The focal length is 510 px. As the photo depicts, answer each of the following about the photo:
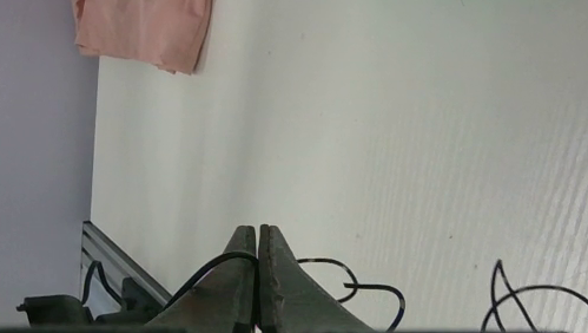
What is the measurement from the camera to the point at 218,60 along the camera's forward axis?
1.576 ft

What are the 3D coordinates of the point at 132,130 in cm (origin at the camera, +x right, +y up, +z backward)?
(-21.0, 4.7, -65.1)

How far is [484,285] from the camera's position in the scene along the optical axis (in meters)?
0.269

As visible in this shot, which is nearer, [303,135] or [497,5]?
[497,5]

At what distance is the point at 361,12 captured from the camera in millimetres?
338

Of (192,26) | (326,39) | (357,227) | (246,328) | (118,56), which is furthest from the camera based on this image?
(118,56)

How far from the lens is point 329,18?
0.361 m

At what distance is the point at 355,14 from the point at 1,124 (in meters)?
0.605

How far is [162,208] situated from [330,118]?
293mm

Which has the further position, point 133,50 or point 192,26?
point 133,50

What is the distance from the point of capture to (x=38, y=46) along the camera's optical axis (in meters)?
0.734

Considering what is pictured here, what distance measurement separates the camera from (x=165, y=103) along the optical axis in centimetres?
57.0

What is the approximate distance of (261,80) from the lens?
42.6cm

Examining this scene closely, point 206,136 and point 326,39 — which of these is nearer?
point 326,39

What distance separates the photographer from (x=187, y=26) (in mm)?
485

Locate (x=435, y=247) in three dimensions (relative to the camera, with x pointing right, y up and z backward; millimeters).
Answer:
(79, -46, -292)

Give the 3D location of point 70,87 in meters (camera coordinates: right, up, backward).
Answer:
(-0.348, 0.122, -0.772)

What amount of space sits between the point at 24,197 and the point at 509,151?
0.726m

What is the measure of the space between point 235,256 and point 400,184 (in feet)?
0.702

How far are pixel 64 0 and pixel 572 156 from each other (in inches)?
28.84

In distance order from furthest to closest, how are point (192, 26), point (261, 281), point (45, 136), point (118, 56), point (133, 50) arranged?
1. point (45, 136)
2. point (118, 56)
3. point (133, 50)
4. point (192, 26)
5. point (261, 281)

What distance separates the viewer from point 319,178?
14.55 inches

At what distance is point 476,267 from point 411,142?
8.0 centimetres
